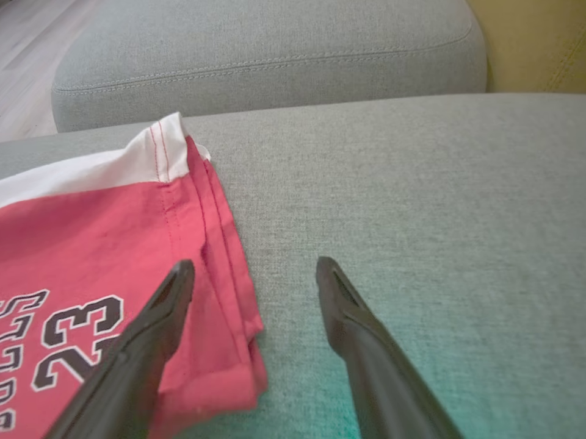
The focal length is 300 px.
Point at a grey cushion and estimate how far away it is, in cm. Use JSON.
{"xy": [199, 57], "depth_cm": 33.3}
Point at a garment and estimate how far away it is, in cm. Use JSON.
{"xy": [10, 278], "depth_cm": 13.2}
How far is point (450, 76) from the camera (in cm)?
31.2
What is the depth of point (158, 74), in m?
0.342
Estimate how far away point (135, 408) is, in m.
0.063
